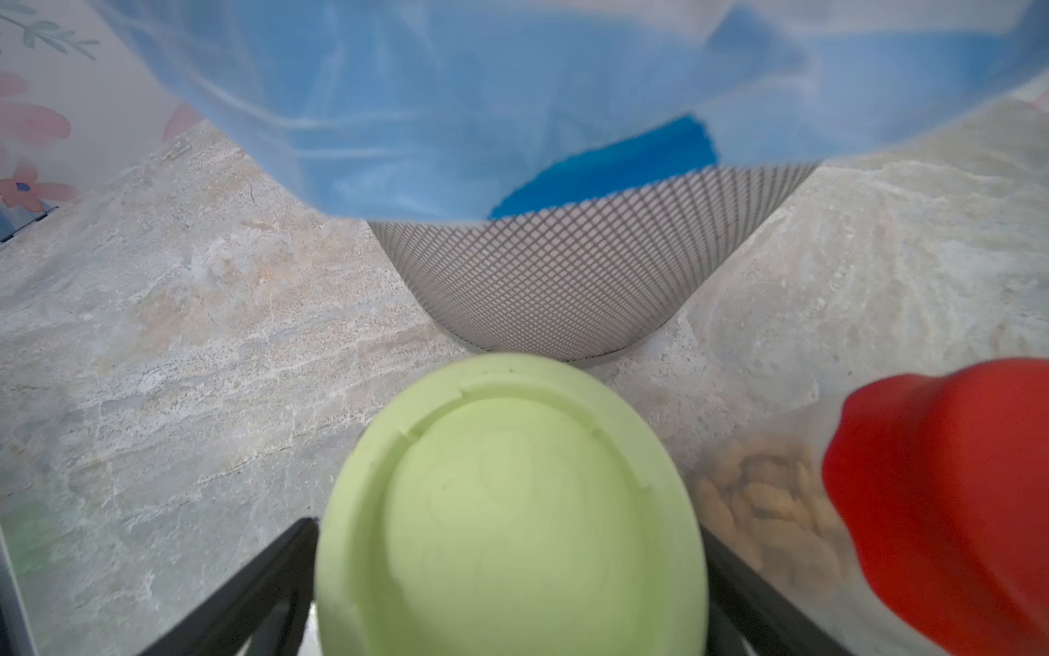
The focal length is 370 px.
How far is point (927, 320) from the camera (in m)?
0.231
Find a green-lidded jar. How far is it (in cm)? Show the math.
Pixel: (506, 454)
Edges: (328, 504), (691, 504)
Size in pixels = 691 − 328 = 363 px
Real size ≈ 7.6 cm
Depth = focal length × real size / size in pixels = 370 × 7.6 / 363 = 7.7 cm
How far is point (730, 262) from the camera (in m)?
0.257
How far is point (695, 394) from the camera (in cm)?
22.1
